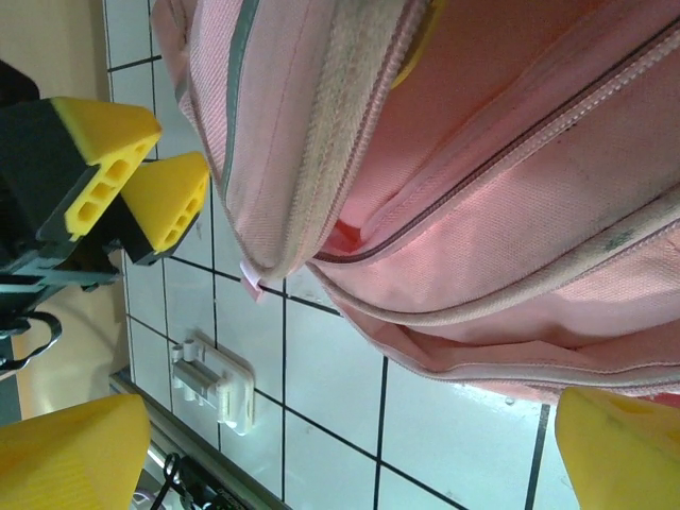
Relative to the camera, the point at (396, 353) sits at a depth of 7.8 in.
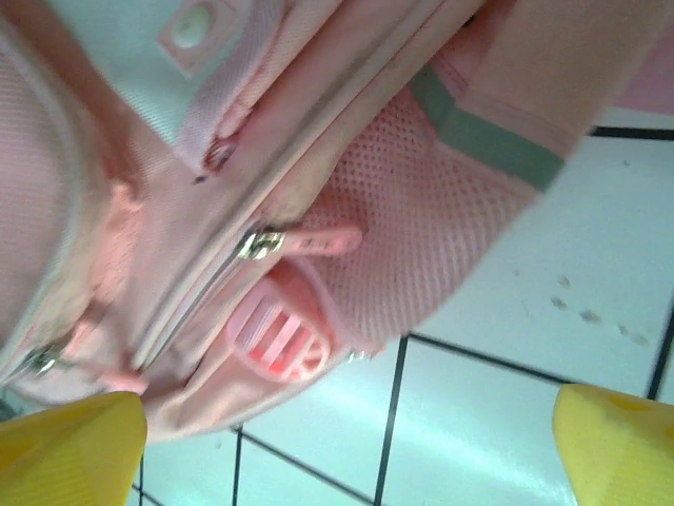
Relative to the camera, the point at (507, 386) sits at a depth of 7.2 in.
